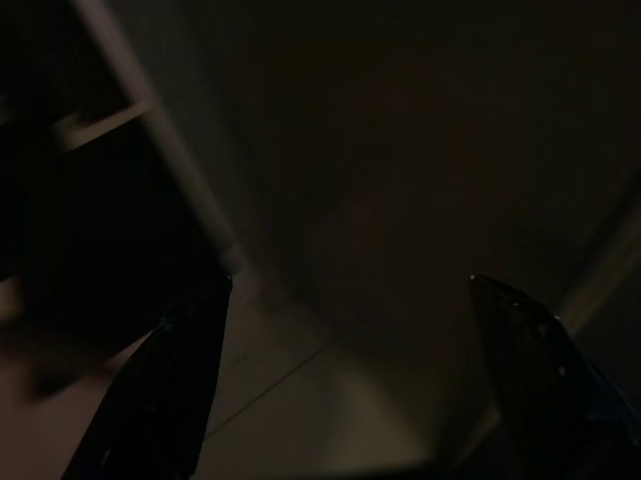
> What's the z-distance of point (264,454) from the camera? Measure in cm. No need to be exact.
85 centimeters
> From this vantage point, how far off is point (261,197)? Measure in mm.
830 millimeters
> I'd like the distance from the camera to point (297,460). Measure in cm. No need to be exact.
83 centimeters
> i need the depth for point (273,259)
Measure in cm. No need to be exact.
88 centimeters
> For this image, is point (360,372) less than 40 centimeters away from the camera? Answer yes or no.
No
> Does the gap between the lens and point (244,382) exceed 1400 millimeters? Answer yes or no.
No
